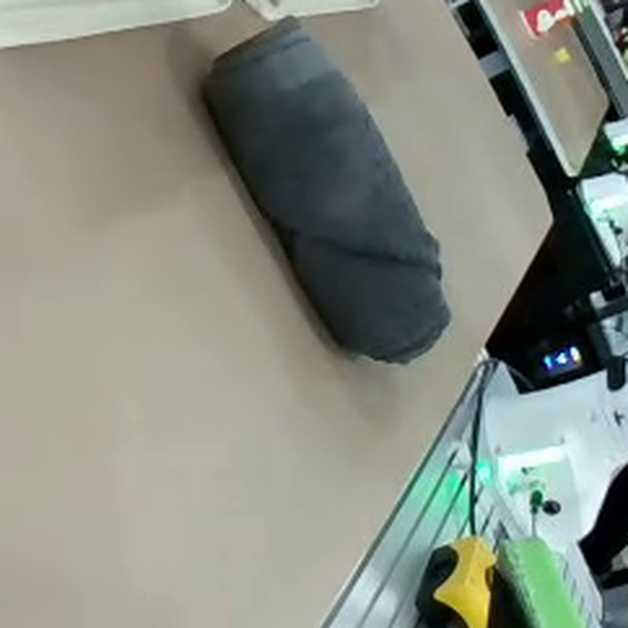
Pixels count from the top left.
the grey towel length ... 8.0 inches.
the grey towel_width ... 3.3 inches.
